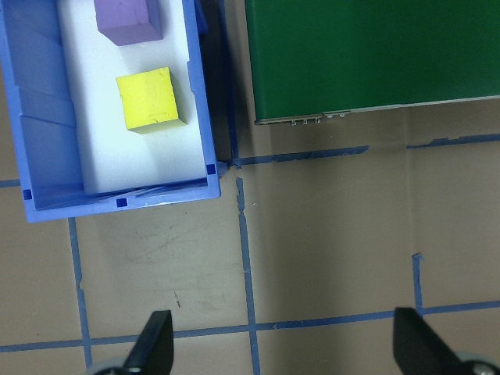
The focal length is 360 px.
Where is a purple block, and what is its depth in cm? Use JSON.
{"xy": [127, 21], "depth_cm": 41.1}
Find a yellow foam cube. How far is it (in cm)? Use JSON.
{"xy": [146, 93], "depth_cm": 41.3}
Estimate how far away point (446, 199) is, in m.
0.499
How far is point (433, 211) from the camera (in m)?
0.500
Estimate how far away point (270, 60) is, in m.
0.425
